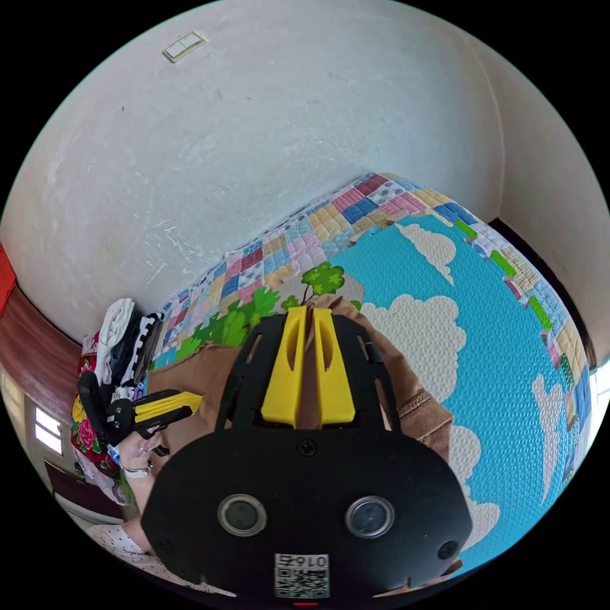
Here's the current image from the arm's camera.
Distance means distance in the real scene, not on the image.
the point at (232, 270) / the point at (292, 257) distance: 27cm
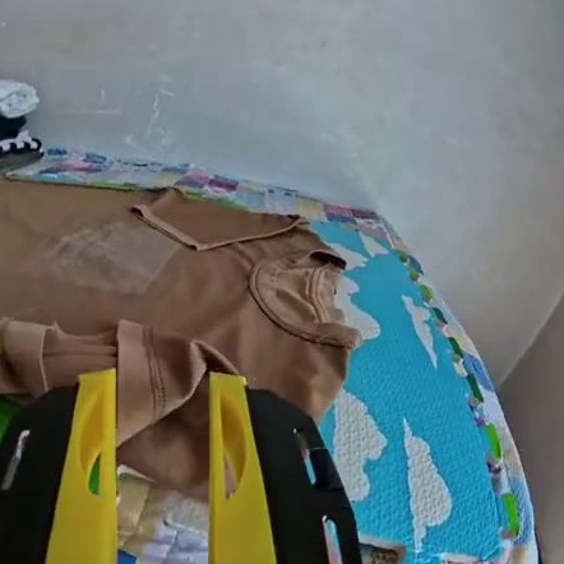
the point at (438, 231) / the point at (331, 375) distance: 123cm
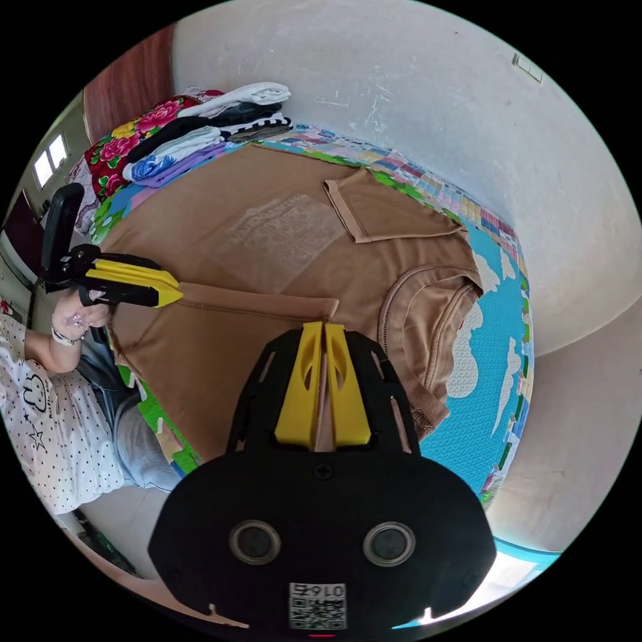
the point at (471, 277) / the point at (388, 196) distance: 29cm
